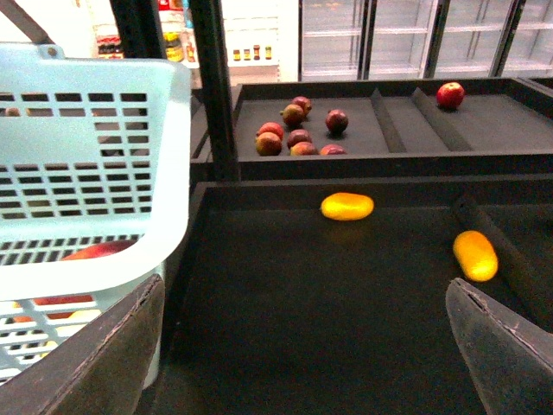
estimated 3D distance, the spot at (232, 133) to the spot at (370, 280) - 37cm
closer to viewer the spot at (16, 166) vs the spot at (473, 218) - the spot at (16, 166)
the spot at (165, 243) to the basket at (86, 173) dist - 28cm
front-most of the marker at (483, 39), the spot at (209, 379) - no marker visible
